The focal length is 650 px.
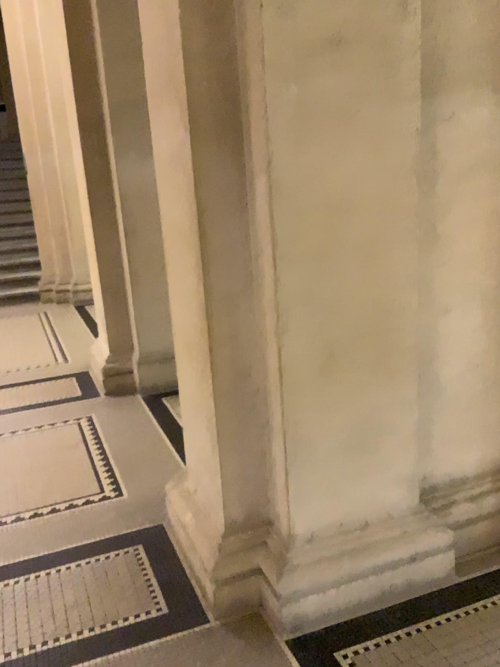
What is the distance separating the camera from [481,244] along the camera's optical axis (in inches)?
92.7

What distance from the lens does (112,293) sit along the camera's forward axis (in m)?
4.62

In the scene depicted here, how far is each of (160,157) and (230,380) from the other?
78cm

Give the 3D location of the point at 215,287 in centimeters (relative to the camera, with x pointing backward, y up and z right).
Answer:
(-214, 15, -11)

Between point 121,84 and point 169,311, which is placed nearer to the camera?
point 169,311

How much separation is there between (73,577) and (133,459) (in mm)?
1036

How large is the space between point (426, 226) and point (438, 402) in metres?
0.68

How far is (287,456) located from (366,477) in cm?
31

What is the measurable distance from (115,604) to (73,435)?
1.70 meters

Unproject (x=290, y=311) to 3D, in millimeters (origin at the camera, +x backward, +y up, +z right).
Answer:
(-2060, 70, 129)

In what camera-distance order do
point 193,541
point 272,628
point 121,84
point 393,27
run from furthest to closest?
point 121,84, point 193,541, point 272,628, point 393,27

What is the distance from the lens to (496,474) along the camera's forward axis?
103 inches

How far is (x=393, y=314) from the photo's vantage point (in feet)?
7.13

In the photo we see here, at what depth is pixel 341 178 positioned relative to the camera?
6.55 feet

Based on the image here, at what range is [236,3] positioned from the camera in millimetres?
1918

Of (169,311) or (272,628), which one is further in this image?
(169,311)

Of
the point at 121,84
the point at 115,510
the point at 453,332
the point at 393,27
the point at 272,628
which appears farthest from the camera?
the point at 121,84

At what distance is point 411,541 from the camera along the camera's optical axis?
2.34 metres

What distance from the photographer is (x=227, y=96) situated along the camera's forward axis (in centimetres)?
201

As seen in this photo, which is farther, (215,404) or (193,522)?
(193,522)

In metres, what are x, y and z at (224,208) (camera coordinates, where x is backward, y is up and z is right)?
(-2.08, 0.40, -0.08)

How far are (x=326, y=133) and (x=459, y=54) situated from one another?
598mm

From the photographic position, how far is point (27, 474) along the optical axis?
3.48 m
